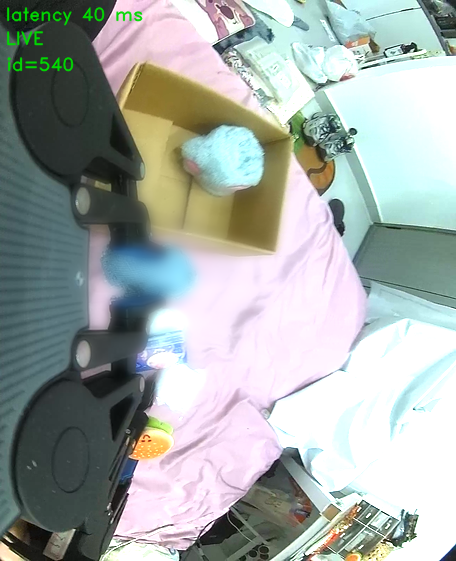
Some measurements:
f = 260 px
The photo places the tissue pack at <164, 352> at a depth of 27.1 cm.
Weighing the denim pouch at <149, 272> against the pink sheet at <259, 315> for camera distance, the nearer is the denim pouch.
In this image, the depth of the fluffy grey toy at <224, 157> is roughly 25.6 cm.
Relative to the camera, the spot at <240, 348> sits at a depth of 38.9 cm.
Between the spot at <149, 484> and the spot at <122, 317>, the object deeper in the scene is the spot at <149, 484>.
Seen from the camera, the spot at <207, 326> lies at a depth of 35.2 cm.
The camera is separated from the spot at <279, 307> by 42.5 cm.
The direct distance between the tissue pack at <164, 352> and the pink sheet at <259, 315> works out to 16.9 cm.
